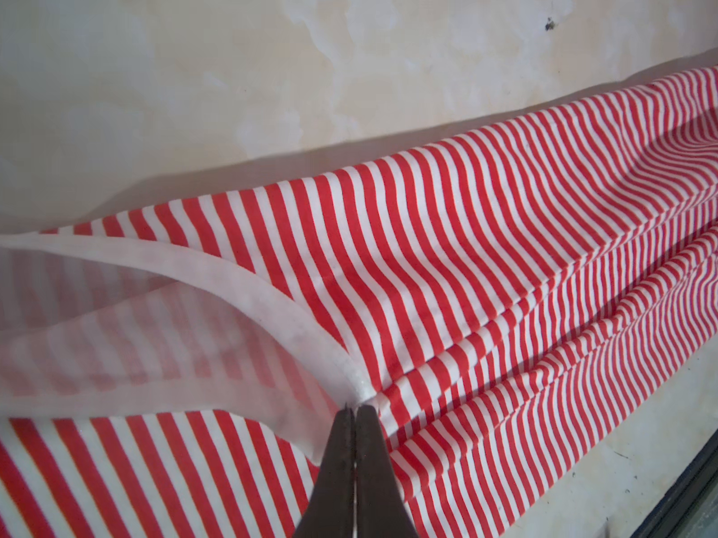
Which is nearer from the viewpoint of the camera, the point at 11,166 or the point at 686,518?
the point at 11,166

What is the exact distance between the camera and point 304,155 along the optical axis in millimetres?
129

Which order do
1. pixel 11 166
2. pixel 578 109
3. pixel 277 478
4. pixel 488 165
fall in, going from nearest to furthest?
1. pixel 11 166
2. pixel 277 478
3. pixel 488 165
4. pixel 578 109

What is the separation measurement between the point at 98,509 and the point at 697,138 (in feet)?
1.378

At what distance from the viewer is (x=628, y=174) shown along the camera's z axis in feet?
0.701

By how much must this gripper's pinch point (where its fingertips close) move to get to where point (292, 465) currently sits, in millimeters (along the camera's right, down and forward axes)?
(-28, 37, 46)

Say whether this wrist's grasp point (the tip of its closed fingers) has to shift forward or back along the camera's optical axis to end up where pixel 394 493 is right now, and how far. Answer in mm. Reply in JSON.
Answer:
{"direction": "back", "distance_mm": 32}

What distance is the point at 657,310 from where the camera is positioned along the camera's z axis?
0.818ft

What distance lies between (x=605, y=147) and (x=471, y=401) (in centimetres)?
17.9

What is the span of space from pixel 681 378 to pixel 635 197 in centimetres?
20.5

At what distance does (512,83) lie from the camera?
17.1cm

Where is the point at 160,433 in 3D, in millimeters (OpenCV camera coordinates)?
(-79, 61, 118)

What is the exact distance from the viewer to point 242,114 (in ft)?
0.384

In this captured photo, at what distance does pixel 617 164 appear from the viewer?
0.684ft

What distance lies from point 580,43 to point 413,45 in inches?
4.94

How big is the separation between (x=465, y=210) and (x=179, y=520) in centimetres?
18.6

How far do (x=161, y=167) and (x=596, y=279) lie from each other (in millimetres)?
262

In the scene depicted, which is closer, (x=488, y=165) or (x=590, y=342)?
(x=488, y=165)

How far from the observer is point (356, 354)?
0.439 ft

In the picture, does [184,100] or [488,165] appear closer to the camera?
[184,100]

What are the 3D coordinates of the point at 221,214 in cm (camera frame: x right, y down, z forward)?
(-5.4, -2.0, 11.4)

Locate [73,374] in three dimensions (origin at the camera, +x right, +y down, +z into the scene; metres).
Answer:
(-0.101, 0.035, 0.105)

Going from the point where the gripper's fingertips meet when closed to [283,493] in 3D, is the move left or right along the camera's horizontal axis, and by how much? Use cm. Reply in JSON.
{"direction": "left", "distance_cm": 3.1}

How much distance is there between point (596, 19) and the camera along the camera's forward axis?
0.192 m

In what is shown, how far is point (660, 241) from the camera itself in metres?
0.238

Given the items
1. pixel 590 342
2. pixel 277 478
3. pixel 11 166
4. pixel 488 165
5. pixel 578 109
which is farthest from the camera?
pixel 590 342

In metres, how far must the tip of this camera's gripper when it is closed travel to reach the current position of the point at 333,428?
0.014
